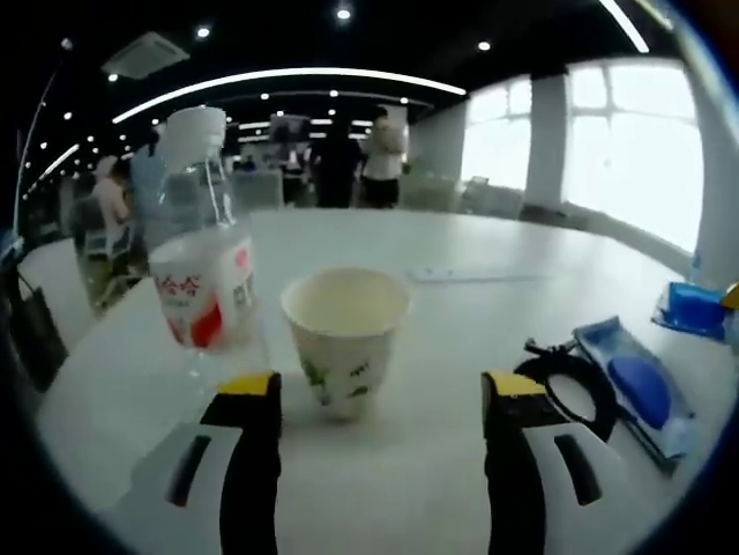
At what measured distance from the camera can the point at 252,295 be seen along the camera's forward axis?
0.115 m

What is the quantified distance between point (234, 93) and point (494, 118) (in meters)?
4.788

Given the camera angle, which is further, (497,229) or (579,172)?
(579,172)

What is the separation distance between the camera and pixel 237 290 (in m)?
0.103

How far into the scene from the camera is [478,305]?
11.11 inches

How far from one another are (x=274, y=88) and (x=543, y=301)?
5314 mm

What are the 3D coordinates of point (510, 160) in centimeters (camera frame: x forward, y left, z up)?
(285.1, -186.6, 157.1)

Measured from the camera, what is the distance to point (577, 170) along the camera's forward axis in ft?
5.880

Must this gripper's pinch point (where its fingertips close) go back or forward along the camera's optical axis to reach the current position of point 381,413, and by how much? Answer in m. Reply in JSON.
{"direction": "forward", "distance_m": 0.019}

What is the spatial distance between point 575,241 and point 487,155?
3.160 m

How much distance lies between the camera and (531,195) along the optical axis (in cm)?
252.8

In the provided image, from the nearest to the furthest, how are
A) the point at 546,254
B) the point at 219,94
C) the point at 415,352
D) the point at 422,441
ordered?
the point at 422,441 < the point at 415,352 < the point at 546,254 < the point at 219,94

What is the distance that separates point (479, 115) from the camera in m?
3.323

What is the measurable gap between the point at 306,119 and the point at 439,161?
3.108 meters

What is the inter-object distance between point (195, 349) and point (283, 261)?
290 millimetres

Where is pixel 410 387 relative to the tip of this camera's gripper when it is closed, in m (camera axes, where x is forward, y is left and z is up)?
(0.042, -0.026, -0.035)

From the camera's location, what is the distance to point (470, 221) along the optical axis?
836mm

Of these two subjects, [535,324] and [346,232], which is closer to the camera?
[535,324]

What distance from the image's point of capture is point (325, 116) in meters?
4.953

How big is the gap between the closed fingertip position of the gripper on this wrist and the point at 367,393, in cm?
1.9

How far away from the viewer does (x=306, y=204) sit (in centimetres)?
284.8

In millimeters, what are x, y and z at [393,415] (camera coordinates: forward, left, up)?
(142, -9, -95)

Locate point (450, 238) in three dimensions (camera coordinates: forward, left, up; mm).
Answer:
(577, -175, 79)

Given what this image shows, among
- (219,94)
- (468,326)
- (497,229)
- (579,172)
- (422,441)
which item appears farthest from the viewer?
(219,94)

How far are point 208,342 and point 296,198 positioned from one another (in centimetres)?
301.2

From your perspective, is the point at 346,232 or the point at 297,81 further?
the point at 297,81

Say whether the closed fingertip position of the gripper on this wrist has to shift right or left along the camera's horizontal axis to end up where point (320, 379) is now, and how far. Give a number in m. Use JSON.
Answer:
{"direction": "left", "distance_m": 0.028}
